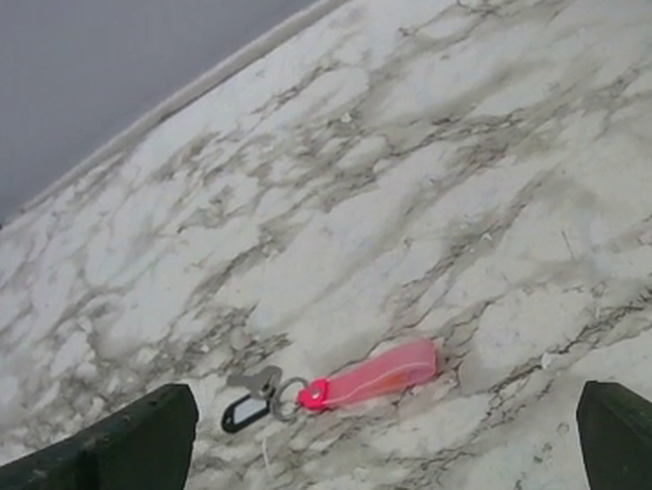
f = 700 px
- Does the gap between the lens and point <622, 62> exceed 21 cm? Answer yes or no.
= yes
